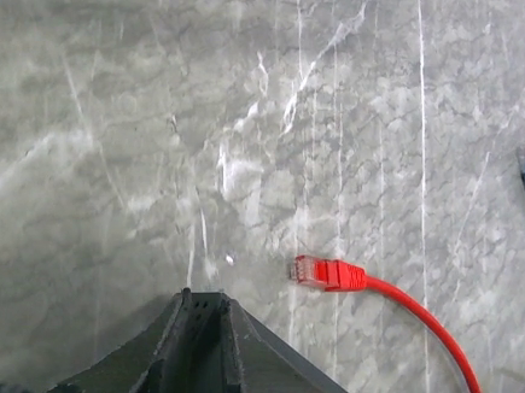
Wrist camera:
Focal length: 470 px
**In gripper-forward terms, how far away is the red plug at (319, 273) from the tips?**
Around 45 millimetres to go.

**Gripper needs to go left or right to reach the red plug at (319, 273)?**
Confirmed: right.

